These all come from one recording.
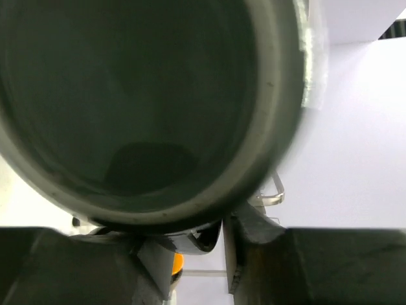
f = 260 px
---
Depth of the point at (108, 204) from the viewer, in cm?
6.4 cm.

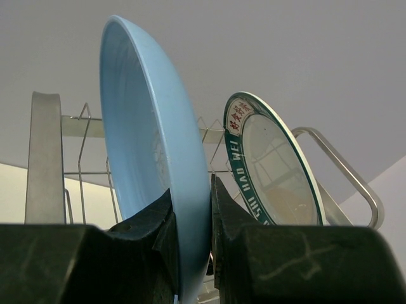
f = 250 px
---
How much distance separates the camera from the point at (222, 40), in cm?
42.6 cm.

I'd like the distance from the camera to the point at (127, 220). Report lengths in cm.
8.2 cm.

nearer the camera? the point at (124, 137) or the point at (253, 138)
The point at (124, 137).

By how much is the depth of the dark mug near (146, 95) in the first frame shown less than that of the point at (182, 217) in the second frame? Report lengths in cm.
4.2 cm.

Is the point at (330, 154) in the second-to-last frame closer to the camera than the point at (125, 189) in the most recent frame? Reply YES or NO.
NO.

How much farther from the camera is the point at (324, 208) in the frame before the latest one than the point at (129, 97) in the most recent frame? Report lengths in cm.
62.7 cm.

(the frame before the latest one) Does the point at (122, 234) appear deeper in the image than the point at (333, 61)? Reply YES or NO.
NO.

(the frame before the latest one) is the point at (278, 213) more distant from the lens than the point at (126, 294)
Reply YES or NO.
YES.

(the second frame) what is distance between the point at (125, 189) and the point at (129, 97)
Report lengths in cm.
9.3 cm.

